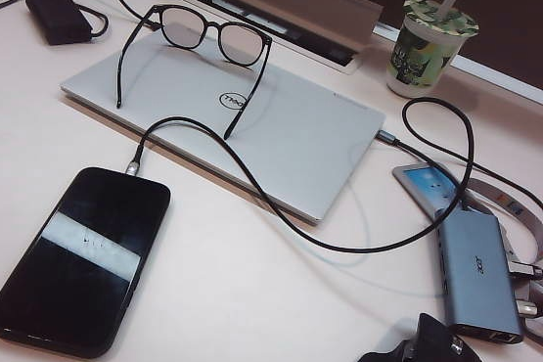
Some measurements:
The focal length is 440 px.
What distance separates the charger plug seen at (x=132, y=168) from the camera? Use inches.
roughly 15.6 inches
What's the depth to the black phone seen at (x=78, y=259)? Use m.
roughly 0.323 meters
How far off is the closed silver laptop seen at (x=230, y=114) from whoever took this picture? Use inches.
roughly 18.5 inches
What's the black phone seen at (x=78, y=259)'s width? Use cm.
roughly 8.4 centimeters
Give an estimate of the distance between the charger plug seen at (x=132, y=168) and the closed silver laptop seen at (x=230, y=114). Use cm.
roughly 13.1 centimeters
